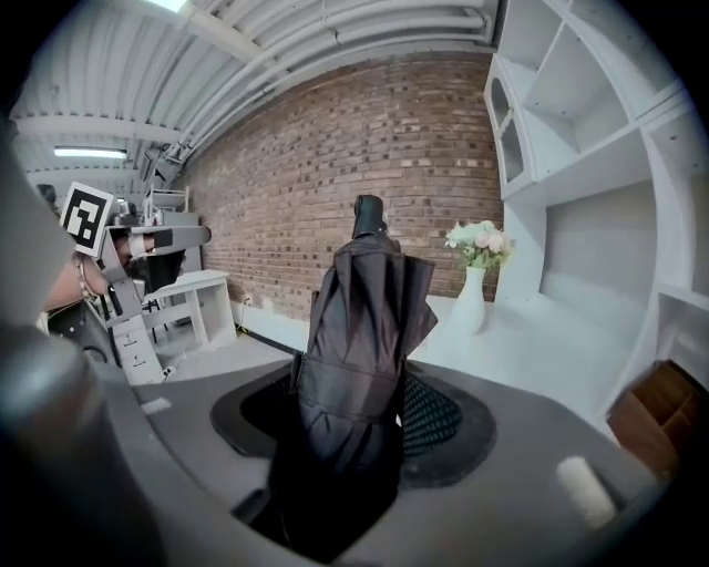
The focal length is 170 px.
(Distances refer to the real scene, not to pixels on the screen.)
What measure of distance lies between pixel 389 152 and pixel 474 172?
19.02 inches

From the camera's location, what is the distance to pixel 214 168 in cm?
144.8

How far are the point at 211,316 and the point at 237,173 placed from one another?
4.892ft

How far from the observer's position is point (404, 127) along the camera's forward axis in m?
0.76

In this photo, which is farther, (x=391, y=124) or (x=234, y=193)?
(x=234, y=193)

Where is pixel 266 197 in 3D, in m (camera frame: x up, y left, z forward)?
(0.656, 0.708, 1.211)

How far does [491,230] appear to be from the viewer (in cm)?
34.8

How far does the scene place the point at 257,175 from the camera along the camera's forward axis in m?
1.21

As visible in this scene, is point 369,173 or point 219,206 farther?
point 219,206

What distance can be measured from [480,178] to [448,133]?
12.25 inches

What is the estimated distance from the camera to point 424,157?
764mm

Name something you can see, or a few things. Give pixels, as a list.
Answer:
- umbrella (360, 321)

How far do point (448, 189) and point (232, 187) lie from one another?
73.84 inches

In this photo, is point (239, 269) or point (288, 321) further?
point (239, 269)

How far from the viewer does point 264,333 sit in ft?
5.00

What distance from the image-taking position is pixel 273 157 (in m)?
1.11

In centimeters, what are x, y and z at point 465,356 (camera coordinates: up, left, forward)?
(-18.4, -26.5, 33.2)

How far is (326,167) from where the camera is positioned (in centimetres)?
98.5
